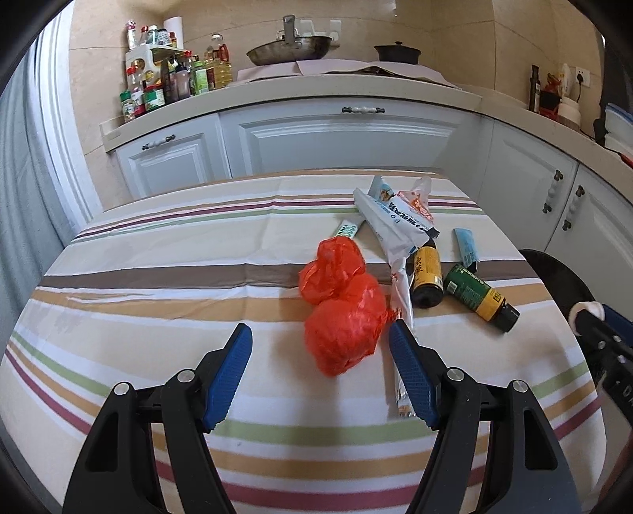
(1) What depth would a depth sensor at the camera report for the spot at (447, 411)?
Solution: Approximately 0.060 metres.
(2) Would you say the spot at (430, 78) or the spot at (339, 380) is farther from the camera?
Solution: The farther one is the spot at (430, 78).
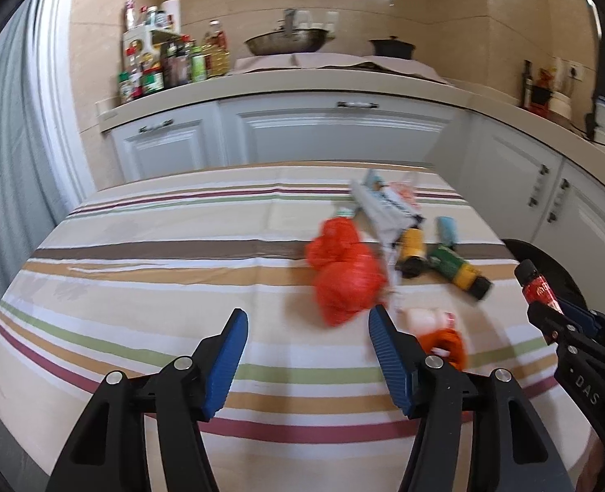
(3) What depth would a depth sensor at the camera report for the spot at (293, 307)?
Solution: Approximately 0.197 metres.
(4) Would you say the spot at (135, 315) or the spot at (381, 251) is farther from the camera?
Solution: The farther one is the spot at (381, 251).
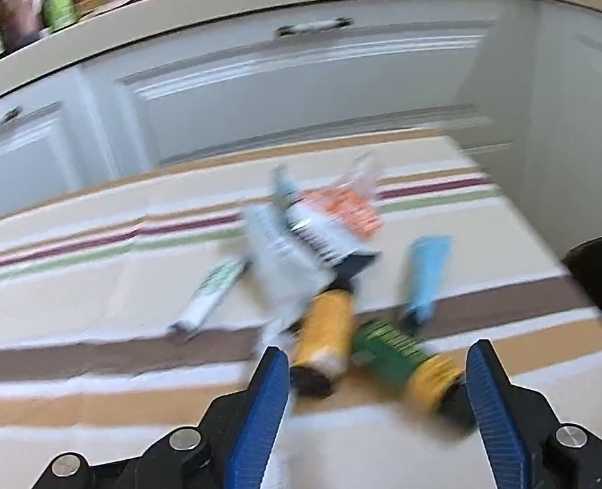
(5) What depth would a depth sensor at the camera report for the spot at (154, 197)?
Solution: Approximately 0.394 metres.
(6) Would you say the spot at (166, 161) or the spot at (98, 296) is farther from the camera?
Solution: The farther one is the spot at (166, 161).
